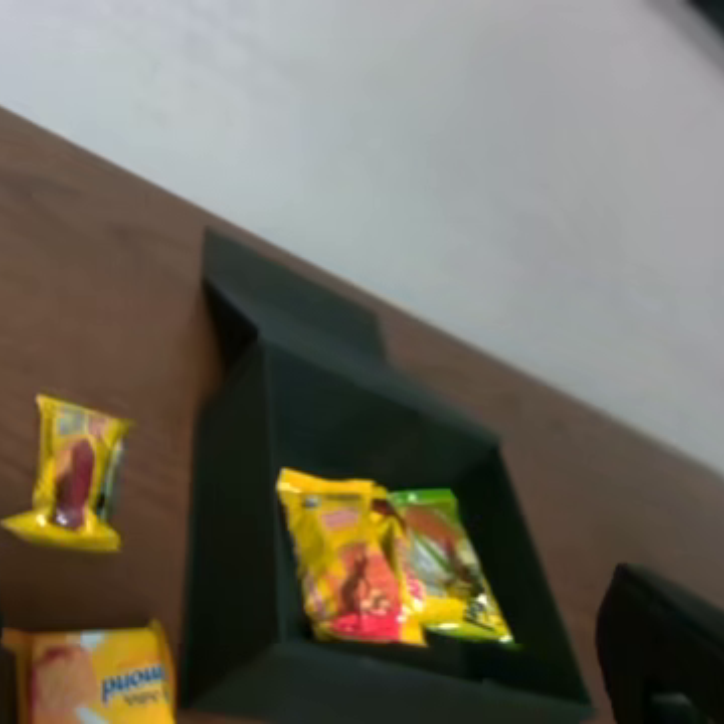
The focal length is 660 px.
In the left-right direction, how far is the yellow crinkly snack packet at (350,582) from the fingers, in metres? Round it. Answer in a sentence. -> To line the gripper up with the yellow crinkly snack packet at (350,582), it needs to move 0.03 m to the right.
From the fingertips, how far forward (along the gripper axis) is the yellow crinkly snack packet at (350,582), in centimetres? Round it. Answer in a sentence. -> Depth-wise, along the approach, the yellow crinkly snack packet at (350,582) lies in front of the fingers by 19 cm.
